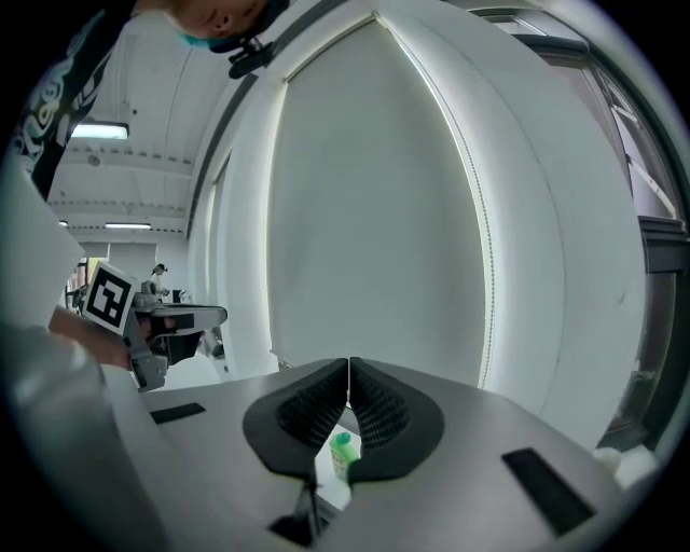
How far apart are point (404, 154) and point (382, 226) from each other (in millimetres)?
182

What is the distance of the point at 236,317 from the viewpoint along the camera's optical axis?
24.83 inches

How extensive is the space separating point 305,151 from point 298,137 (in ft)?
0.457

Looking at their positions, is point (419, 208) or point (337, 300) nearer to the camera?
point (419, 208)

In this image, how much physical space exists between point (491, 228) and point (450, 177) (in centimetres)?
13.8

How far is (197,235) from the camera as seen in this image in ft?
6.155

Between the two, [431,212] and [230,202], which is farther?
[230,202]

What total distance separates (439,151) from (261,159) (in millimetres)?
852

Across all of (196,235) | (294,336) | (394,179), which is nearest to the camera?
(394,179)

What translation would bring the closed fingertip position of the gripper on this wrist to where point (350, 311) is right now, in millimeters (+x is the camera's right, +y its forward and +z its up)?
(19, 309, -37)

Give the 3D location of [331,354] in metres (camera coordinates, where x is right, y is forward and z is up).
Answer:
(-0.045, 0.464, -0.235)

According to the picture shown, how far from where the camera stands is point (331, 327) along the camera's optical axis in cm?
46.0

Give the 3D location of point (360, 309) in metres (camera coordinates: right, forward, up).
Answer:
(0.035, 0.397, -0.083)

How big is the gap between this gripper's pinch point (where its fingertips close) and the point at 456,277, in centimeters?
26.8

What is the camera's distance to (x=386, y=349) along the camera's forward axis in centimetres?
35.5

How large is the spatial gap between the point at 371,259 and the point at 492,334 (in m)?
0.282

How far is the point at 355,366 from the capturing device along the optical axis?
9.3 cm

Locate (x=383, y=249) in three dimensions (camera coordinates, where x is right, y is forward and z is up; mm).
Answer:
(82, 357, 60)

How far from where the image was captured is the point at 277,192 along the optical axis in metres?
0.648

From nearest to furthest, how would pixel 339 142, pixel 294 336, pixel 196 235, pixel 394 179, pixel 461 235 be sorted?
pixel 461 235 → pixel 394 179 → pixel 339 142 → pixel 294 336 → pixel 196 235

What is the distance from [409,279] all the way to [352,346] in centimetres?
23.3

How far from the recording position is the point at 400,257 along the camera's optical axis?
0.333 m

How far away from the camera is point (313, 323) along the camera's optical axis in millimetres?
509

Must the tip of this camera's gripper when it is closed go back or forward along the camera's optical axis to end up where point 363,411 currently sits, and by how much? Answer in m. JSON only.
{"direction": "back", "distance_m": 0.029}

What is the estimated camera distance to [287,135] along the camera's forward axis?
0.632 m

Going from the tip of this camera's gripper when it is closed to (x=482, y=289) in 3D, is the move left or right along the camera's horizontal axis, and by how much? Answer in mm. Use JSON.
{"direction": "right", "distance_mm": 246}

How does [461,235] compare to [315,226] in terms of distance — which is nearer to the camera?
[461,235]
